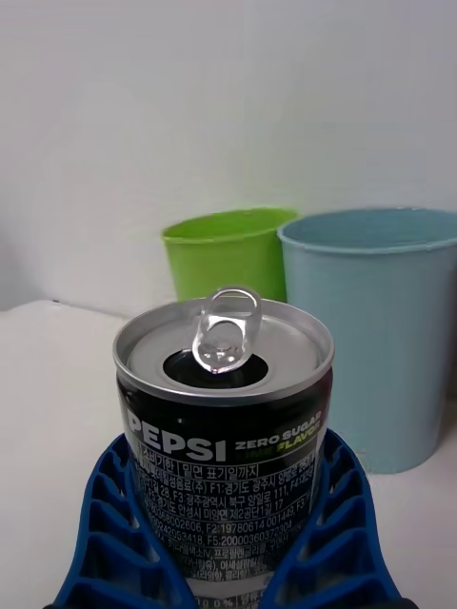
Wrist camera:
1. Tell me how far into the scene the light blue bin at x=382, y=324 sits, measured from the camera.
Approximately 28.5 cm.
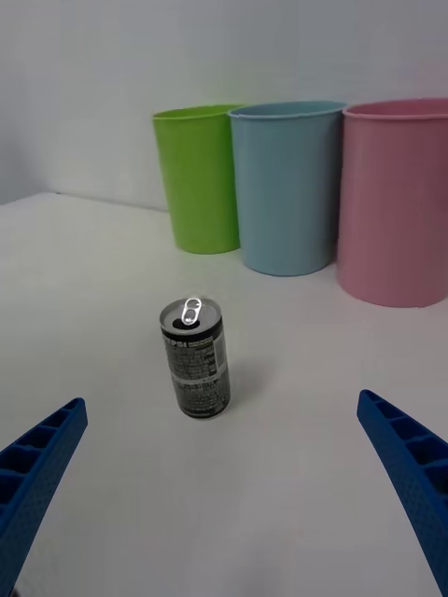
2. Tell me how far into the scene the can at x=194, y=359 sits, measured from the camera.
Approximately 30.1 cm.
